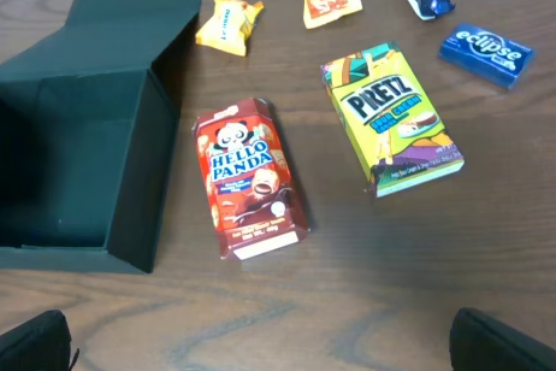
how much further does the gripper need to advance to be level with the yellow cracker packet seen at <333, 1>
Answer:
42.4 centimeters.
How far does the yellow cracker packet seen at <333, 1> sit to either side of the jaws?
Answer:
Right 8.8 centimeters.
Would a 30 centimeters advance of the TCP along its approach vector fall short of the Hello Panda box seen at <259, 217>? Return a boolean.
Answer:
False
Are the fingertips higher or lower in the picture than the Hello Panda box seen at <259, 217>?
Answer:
Lower.
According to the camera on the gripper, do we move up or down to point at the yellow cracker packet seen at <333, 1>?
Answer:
Up.
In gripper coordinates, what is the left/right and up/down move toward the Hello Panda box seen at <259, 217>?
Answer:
Right 0.3 centimeters and down 7.9 centimeters.
